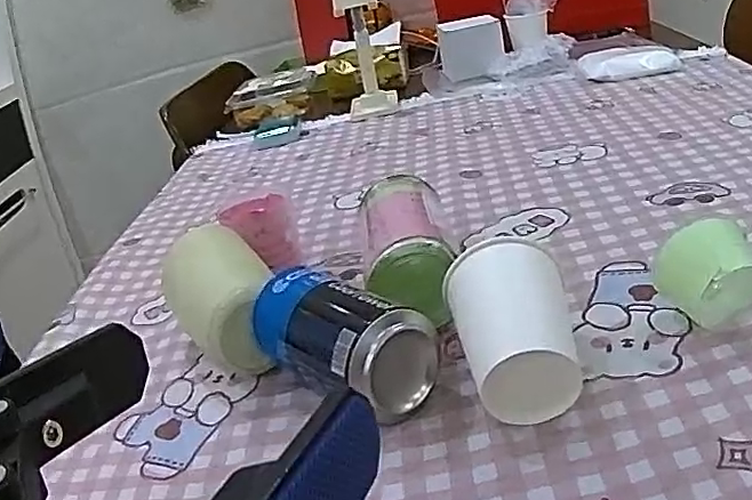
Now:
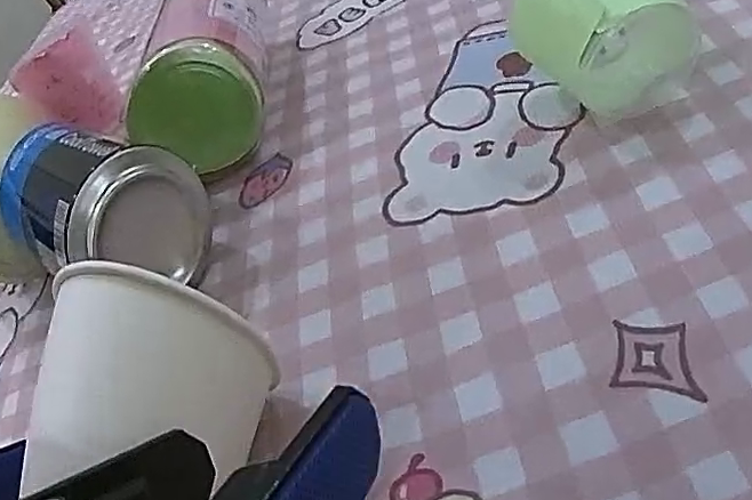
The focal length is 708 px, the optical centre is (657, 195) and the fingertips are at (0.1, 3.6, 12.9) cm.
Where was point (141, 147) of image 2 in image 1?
[406, 305]
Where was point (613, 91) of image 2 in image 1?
[713, 315]
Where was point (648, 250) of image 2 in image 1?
[735, 403]
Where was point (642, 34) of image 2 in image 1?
[735, 283]
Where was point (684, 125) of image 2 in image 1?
out of view
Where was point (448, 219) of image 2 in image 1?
[609, 380]
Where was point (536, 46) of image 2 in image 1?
[673, 285]
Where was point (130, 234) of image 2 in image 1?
[390, 368]
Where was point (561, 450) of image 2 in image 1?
[691, 496]
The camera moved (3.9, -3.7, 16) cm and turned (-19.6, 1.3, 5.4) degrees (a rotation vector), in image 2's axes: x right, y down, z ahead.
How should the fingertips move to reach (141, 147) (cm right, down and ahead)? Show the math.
In image 1: (406, 305)
Lens distortion: too large to triangulate
Estimated depth ≈ 19.8 cm
Right of the camera ≈ -18.0 cm
Down from the camera ≈ -1.7 cm
Offset = (right, down, depth) − fingertips = (-18.0, -1.7, 19.8) − (0.1, 3.6, 12.9) = (-18.1, -5.3, 6.9) cm
Between the fingers? no
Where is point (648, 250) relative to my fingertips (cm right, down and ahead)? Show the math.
In image 1: (735, 403)
Lens distortion: too large to triangulate
Estimated depth ≈ 20.9 cm
Right of the camera = (x − centre x) × depth ÷ focal length = (648 − 657) × 20.9 ÷ 708 = -0.3 cm
Down from the camera = (y − centre y) × depth ÷ focal length = (250 − 195) × 20.9 ÷ 708 = 1.6 cm
Offset = (right, down, depth) − fingertips = (-0.3, 1.6, 20.9) − (0.1, 3.6, 12.9) = (-0.4, -2.0, 8.0) cm
Between the fingers? no
